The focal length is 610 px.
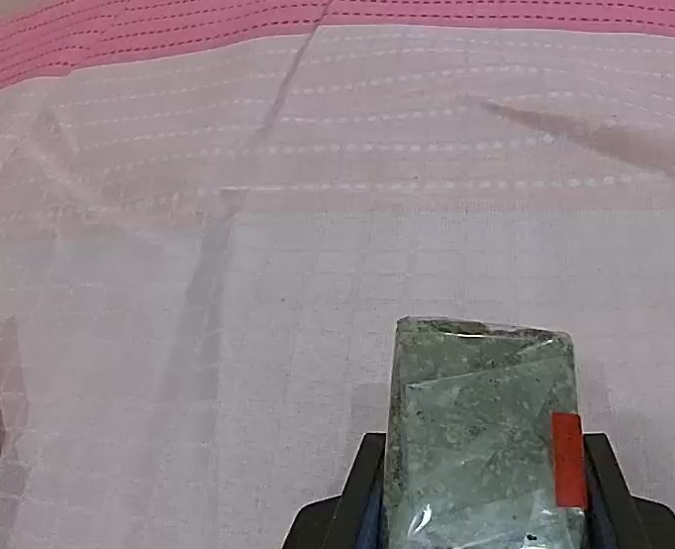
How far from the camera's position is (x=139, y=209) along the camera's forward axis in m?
0.211

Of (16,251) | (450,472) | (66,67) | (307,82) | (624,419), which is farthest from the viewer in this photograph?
(66,67)

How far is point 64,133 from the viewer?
265 millimetres

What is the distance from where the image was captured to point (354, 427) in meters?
0.139

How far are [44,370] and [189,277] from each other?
5.4cm

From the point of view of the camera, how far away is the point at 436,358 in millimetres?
115

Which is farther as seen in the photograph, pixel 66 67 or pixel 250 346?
pixel 66 67

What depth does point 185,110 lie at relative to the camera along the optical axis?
0.251m

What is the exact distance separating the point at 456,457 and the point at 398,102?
0.512ft

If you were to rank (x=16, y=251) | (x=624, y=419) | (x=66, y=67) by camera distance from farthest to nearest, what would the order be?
(x=66, y=67)
(x=16, y=251)
(x=624, y=419)

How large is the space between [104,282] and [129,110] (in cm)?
10.7

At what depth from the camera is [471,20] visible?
26.4 centimetres

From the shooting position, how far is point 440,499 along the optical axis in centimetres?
9.6

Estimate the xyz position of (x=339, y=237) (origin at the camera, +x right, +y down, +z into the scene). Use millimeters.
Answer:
(1, -11, 181)

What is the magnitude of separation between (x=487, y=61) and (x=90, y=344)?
0.598ft

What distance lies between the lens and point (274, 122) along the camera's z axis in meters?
0.230

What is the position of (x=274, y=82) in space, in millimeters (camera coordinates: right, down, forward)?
(-29, -80, 251)

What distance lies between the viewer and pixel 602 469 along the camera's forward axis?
9.4 centimetres

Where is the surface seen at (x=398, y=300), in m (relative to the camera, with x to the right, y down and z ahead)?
(0.016, 0.007, 0.161)

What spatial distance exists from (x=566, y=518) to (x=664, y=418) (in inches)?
1.98

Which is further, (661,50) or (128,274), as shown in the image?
(661,50)

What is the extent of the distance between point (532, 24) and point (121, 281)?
205mm

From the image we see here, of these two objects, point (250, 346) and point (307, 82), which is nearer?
point (250, 346)
